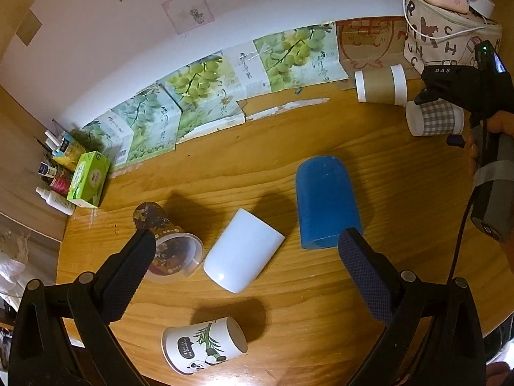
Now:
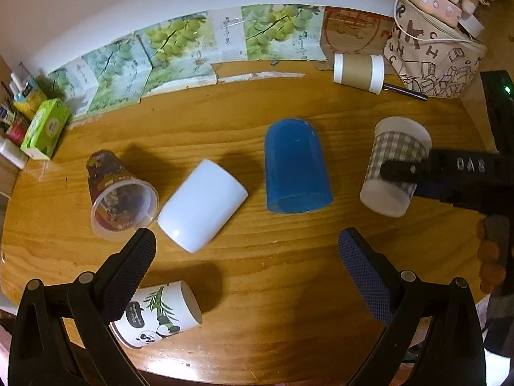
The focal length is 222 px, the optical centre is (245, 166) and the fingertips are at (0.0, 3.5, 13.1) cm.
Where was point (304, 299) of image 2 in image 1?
[340, 326]
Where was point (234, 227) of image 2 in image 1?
[274, 265]
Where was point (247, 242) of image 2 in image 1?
[287, 277]
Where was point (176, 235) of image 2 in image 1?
[221, 278]
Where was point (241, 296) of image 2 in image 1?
[282, 326]
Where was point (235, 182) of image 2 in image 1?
[269, 228]
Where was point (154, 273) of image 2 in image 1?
[203, 310]
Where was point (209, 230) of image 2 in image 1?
[250, 272]
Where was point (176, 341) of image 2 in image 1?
[224, 367]
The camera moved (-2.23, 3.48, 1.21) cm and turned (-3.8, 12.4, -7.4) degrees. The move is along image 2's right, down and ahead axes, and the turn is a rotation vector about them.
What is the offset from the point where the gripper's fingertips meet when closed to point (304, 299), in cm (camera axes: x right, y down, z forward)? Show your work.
Same point in image 1: (340, 326)
Lens distortion: too large to triangulate
Estimated depth: about 20.3 cm
Right of the camera: about 6.4 cm
Down from the camera: about 14.4 cm
From the fingertips = (right, down, depth) - fingertips = (6.4, 14.4, 20.3) - (0.0, 3.5, 13.1) = (6.4, 10.9, 7.2) cm
Between the fingers? no
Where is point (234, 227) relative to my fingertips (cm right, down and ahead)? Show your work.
Same point in image 1: (274, 265)
Lens distortion: too large to triangulate
Estimated depth: about 25.0 cm
Right of the camera: about -1.3 cm
Down from the camera: about 7.1 cm
From the fingertips = (right, down, depth) - fingertips = (-1.3, 7.1, 25.0) - (0.0, 3.5, 13.1) = (-1.3, 3.6, 11.9) cm
Between the fingers? no
